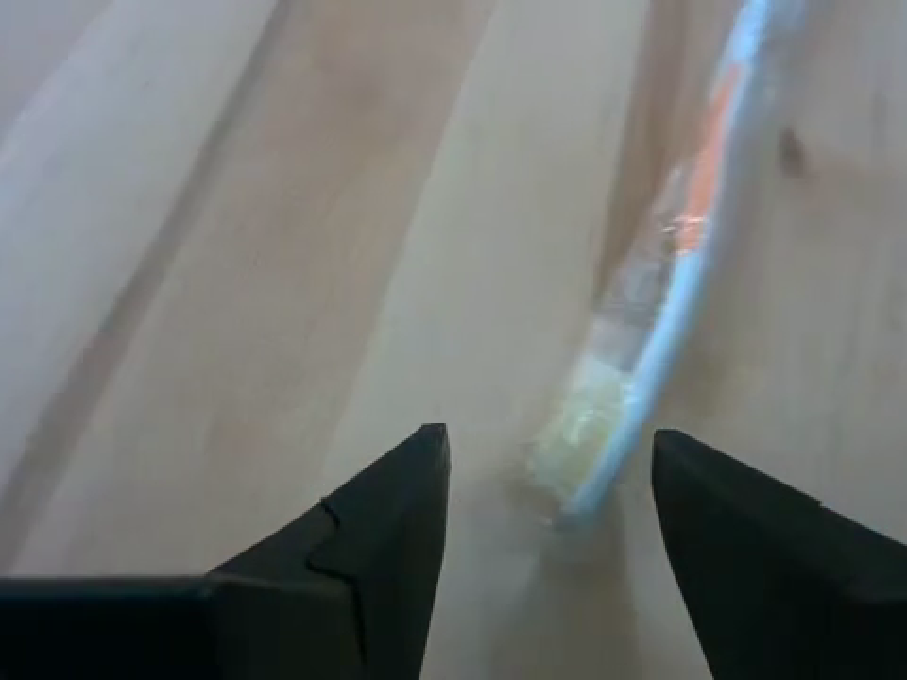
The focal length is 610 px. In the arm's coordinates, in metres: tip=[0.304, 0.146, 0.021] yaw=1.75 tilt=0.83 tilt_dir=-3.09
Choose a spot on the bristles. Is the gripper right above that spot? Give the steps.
Bristles: pixel (581, 433)
Where the gripper would land: (538, 474)
Offset right in the picture ≈ 0.009 m
Offset up in the picture ≈ 0.009 m
Picture right, in the arm's axes = (cos(yaw), sin(yaw)) = (cos(1.75), sin(1.75)) = (-0.178, 0.984)
Picture up, in the arm's axes = (-sin(yaw), cos(yaw)) = (-0.984, -0.178)
Move = offset right · picture right + offset up · picture up = 0.009 · (-0.178, 0.984) + 0.009 · (-0.984, -0.178) = (-0.010, 0.007) m
Target = tip + move = (0.304, 0.146) + (-0.010, 0.007) = (0.294, 0.153) m
Distance to move = √((-0.010)² + 0.007²) = 0.012 m
Lined up (within 0.02 m)? 0.012 < 0.02, so yes
